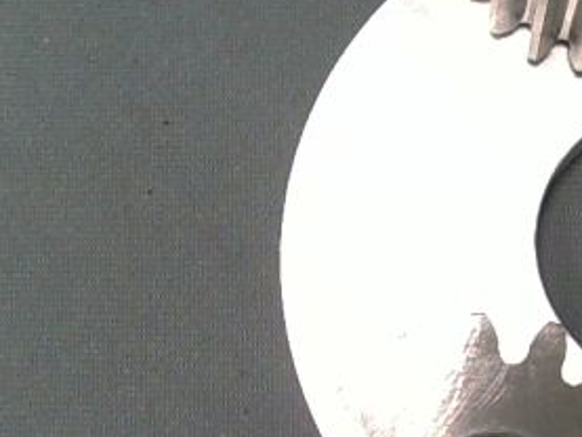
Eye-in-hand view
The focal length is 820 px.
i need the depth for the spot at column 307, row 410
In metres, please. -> 0.137
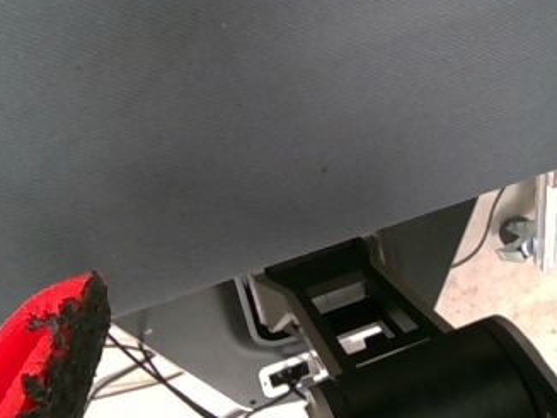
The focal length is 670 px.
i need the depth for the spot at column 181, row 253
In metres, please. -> 0.198
